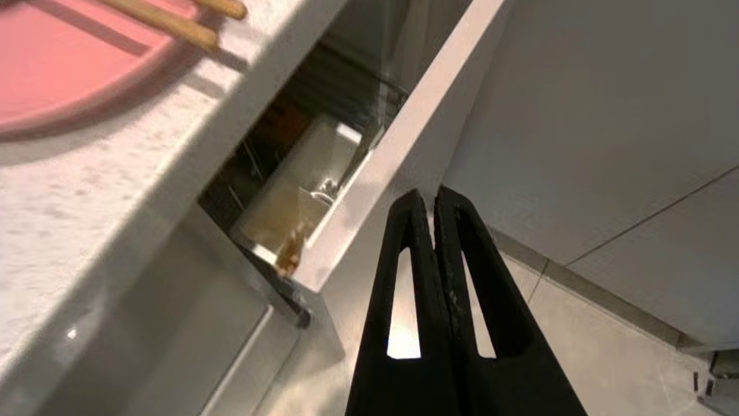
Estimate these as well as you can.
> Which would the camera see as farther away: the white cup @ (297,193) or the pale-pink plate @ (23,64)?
the white cup
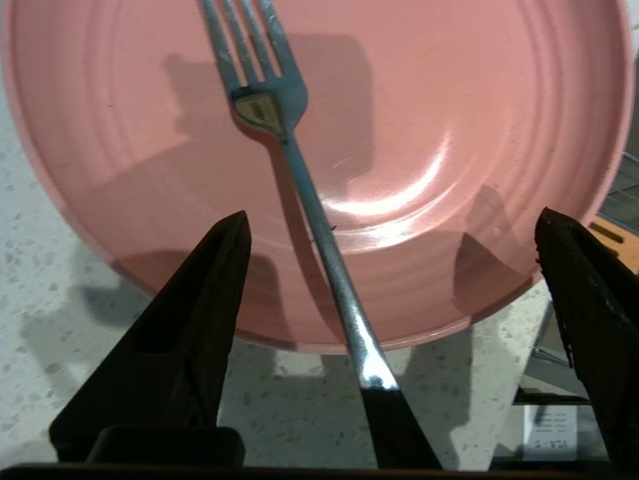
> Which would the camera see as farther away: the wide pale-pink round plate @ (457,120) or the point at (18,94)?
the wide pale-pink round plate @ (457,120)
